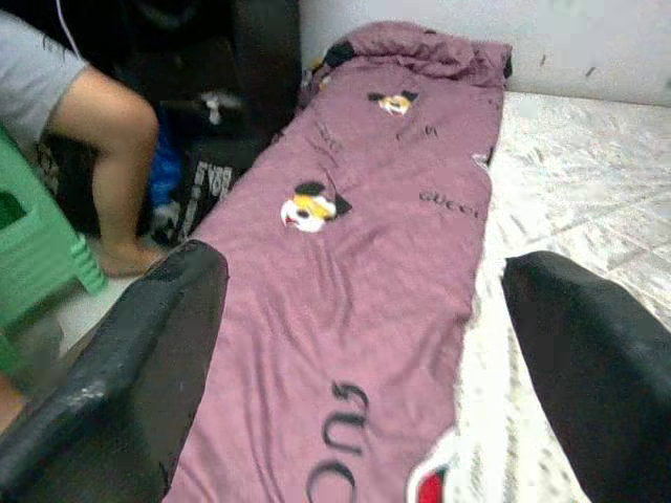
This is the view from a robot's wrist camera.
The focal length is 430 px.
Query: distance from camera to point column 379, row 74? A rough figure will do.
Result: Roughly 108 cm
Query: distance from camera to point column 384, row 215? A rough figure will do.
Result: Roughly 64 cm
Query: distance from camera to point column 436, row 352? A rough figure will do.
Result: Roughly 45 cm
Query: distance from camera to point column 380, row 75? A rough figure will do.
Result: Roughly 108 cm
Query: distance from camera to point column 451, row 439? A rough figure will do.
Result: Roughly 38 cm
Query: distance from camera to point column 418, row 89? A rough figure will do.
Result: Roughly 102 cm
